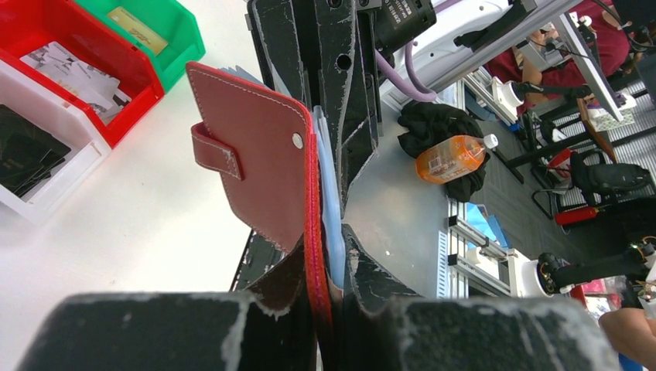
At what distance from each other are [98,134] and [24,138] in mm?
78

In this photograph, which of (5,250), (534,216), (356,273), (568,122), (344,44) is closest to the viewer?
(356,273)

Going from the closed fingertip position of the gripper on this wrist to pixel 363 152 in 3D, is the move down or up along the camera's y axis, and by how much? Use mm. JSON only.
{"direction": "up", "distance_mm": 40}

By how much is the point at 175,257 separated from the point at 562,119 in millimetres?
4991

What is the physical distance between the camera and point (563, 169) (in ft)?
12.686

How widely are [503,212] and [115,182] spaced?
3.242 metres

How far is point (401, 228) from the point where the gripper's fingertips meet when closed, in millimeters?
650

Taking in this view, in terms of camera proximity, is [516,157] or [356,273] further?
[516,157]

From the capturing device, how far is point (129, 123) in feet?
1.480

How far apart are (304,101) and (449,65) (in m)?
0.768

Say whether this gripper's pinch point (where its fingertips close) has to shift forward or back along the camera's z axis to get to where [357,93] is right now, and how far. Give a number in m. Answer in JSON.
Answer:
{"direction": "forward", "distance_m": 0.042}

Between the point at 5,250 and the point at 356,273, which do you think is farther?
the point at 5,250

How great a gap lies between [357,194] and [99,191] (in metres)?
0.458

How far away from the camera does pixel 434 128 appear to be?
88.7 cm

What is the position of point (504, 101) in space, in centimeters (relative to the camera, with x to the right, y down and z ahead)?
(72.9, -36.2, 141.5)

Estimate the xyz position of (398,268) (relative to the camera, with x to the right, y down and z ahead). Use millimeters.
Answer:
(141, 178, 723)

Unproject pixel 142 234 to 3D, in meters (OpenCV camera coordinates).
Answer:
(-0.254, 0.064, 0.443)

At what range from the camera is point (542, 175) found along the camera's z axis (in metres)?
4.010

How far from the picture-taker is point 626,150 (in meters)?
3.602

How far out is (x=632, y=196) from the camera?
344.7 cm

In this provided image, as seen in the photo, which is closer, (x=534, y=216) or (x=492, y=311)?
(x=492, y=311)

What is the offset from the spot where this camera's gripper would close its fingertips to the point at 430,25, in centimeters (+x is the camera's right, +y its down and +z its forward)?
(7.8, -14.6, 11.3)

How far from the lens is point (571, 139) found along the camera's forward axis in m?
3.403

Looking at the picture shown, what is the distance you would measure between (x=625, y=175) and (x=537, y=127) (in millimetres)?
1201

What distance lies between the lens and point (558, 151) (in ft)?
11.571

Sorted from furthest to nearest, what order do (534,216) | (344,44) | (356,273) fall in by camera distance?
(534,216) > (344,44) > (356,273)

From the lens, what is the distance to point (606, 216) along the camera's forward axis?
12.272ft
